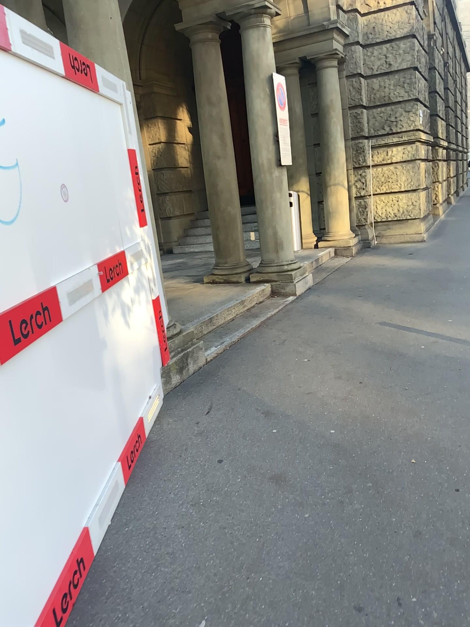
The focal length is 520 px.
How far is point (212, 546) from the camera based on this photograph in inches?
84.5

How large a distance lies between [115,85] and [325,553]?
282cm

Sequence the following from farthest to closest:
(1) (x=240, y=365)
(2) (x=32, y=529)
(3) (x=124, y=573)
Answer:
(1) (x=240, y=365) → (3) (x=124, y=573) → (2) (x=32, y=529)

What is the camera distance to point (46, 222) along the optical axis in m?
2.05

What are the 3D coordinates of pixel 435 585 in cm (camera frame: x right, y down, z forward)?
(71, 98, 183)

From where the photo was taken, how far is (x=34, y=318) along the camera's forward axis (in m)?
1.86

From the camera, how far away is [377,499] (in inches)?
91.8

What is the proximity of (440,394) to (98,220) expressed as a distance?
7.61 ft

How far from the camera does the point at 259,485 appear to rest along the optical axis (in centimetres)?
254

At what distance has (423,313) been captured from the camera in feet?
16.1

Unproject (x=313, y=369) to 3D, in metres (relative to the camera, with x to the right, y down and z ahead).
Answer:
(0.60, 0.48, 3.91)

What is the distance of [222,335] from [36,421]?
307 cm

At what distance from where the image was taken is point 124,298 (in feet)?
9.94

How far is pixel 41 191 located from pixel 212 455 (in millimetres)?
1641

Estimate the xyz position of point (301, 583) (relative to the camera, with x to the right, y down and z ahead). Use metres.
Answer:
(0.25, 1.01, 1.91)

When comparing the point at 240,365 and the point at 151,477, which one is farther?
the point at 240,365

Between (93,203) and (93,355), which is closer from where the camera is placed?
(93,355)

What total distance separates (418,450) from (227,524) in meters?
1.08

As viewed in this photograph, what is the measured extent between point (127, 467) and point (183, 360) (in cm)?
143

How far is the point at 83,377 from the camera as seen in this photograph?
231cm

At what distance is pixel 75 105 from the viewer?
2.48 m

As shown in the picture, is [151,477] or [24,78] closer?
[24,78]

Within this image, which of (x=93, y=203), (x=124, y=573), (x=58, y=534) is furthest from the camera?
(x=93, y=203)
